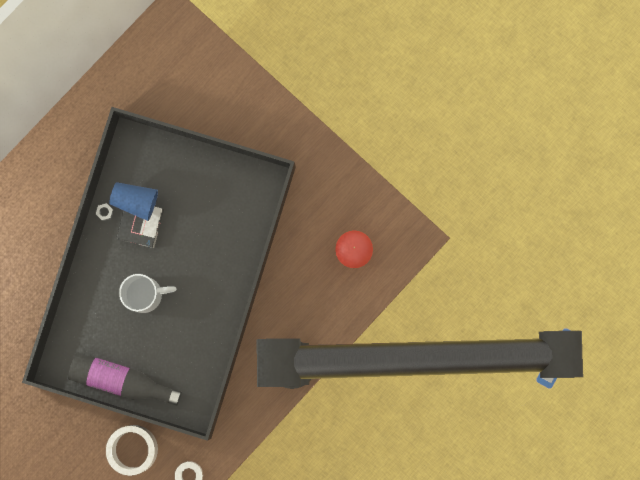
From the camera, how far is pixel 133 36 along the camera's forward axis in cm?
288.2

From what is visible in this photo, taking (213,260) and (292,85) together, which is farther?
(292,85)

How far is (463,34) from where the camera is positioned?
11.874 ft

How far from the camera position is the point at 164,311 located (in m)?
2.819

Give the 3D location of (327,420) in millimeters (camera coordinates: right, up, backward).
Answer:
(20, -476, -3524)

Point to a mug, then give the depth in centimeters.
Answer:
(142, 293), 281.9 centimeters

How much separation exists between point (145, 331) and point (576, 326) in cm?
127.0

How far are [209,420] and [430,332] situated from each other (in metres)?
0.922

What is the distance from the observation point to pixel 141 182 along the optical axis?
2.847 metres

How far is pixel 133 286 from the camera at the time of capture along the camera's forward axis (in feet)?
9.256

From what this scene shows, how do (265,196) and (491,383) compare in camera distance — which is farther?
(491,383)

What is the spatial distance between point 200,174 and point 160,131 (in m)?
0.127

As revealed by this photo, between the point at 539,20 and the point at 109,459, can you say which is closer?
the point at 109,459

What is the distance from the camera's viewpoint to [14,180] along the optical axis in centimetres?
285.6

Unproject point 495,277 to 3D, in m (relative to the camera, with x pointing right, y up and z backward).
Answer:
(0.466, -0.100, -3.552)

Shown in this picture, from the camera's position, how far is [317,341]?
110.59 inches

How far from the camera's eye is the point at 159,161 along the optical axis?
2851mm

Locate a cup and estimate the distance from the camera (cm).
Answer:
[134, 199], 274.9 cm

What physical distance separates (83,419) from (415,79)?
1.369 m
